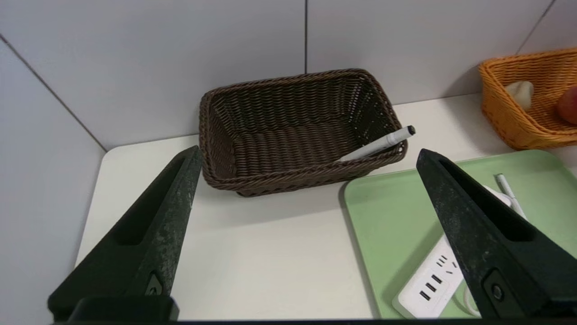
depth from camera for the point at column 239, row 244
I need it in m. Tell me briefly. In camera coordinates, the point at column 239, row 244 has a depth of 0.45 metres.
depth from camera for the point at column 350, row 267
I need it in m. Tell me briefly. In camera coordinates, the point at column 350, row 267 has a depth of 0.42 metres.
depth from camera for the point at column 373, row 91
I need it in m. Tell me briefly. In camera coordinates, the point at column 373, row 91 has a depth of 0.48 metres.
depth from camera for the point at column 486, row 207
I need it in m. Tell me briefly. In camera coordinates, the point at column 486, row 207 has a depth of 0.09 metres.
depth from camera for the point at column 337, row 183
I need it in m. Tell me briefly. In camera coordinates, the point at column 337, row 183 has a depth of 0.50 metres.
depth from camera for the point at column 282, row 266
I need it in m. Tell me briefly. In camera coordinates, the point at column 282, row 266 has a depth of 0.42 metres.
